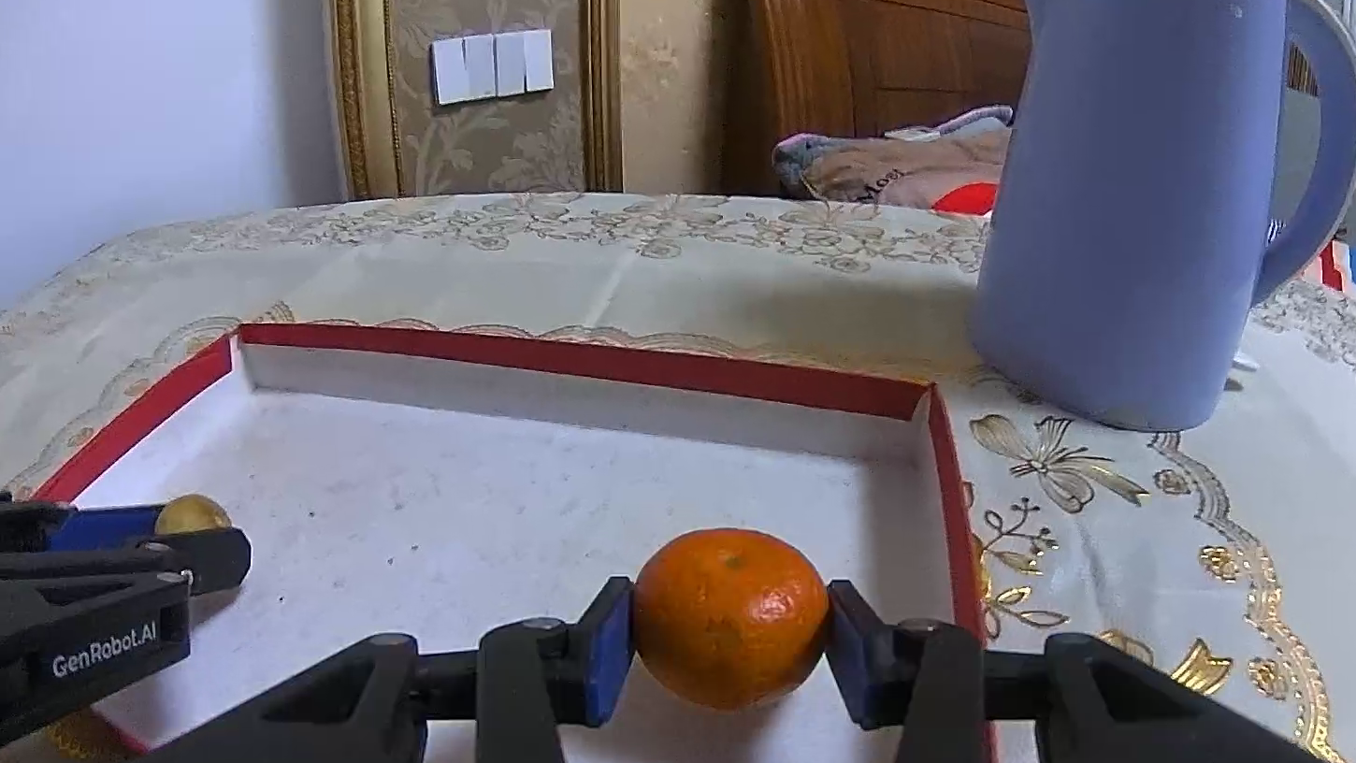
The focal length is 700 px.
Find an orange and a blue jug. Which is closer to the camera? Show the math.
Orange: pixel (732, 619), depth ≈ 11.9 cm
Blue jug: pixel (1137, 206), depth ≈ 24.9 cm
Compare the depths: 11.9 < 24.9
Closer to the camera: orange
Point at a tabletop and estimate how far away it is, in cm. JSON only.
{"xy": [1170, 505], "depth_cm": 23.6}
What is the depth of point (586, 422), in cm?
26.3
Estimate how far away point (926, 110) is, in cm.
127.2
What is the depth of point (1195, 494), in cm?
24.2
